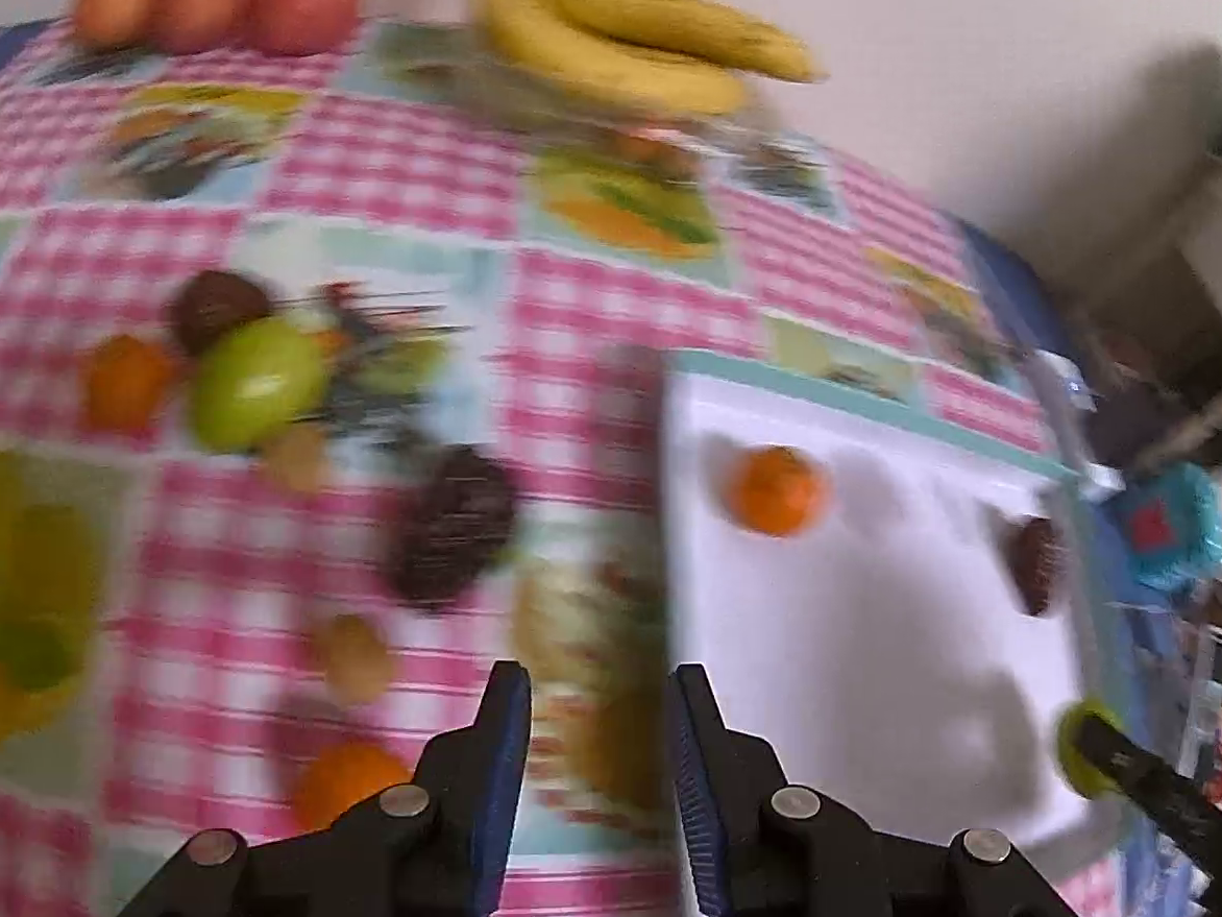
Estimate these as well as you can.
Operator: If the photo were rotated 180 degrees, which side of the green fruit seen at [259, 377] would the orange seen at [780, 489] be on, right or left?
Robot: Left.
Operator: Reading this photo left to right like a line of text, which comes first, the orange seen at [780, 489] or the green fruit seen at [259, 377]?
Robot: The green fruit.
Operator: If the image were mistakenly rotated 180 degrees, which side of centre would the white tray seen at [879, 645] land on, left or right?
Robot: Left.
